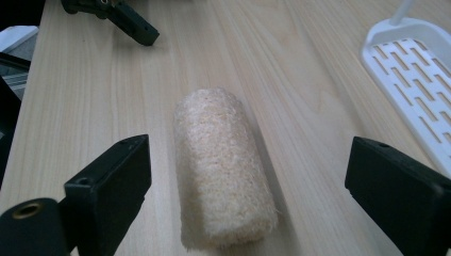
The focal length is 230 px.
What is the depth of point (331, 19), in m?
0.229
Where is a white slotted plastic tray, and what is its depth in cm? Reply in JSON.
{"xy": [406, 50], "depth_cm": 20.0}
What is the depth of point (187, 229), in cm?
10.6
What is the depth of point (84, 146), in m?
0.177
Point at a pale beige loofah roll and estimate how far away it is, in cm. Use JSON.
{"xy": [229, 214], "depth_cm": 9.9}
